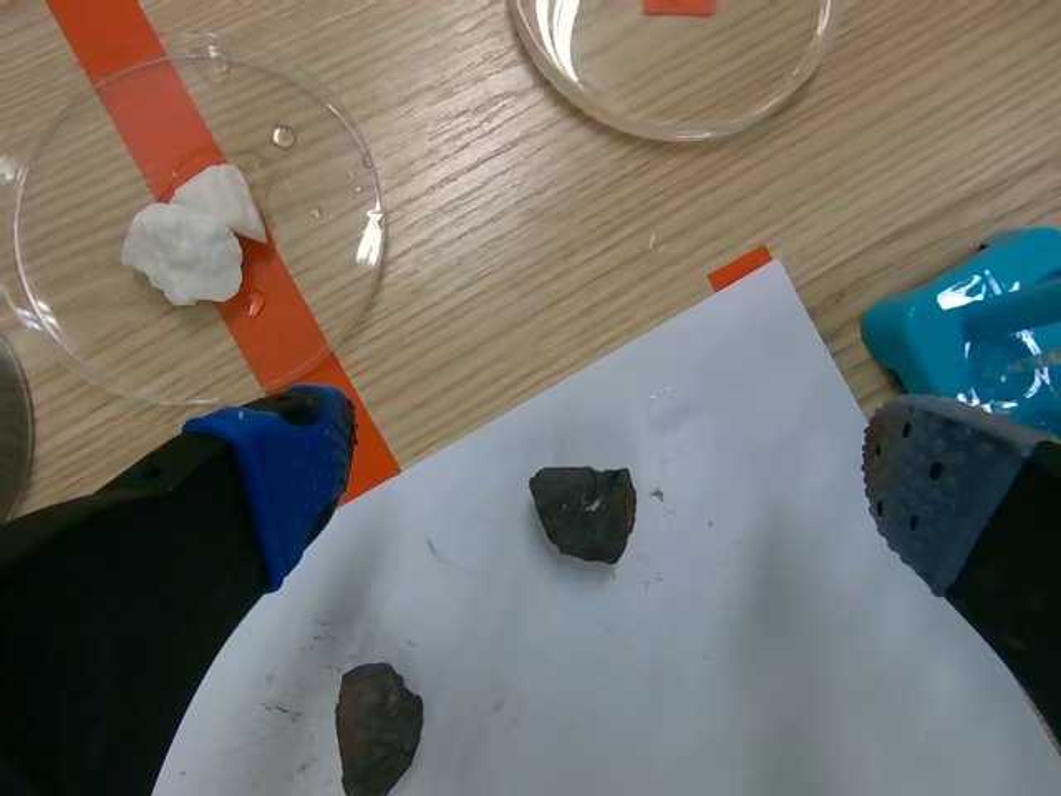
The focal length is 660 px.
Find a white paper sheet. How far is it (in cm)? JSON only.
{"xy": [756, 654], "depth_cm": 17.0}
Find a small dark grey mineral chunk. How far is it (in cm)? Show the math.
Position in the image: (584, 504)
Edges: (537, 515), (634, 515)
Size in the image = 634 − 537 = 97 px
True size ≈ 2.4 cm
Distance = focal length × true size / size in the image = 660 × 2.4 / 97 = 16.3 cm
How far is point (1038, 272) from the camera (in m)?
0.17
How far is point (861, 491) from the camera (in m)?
0.17
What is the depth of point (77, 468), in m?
0.16
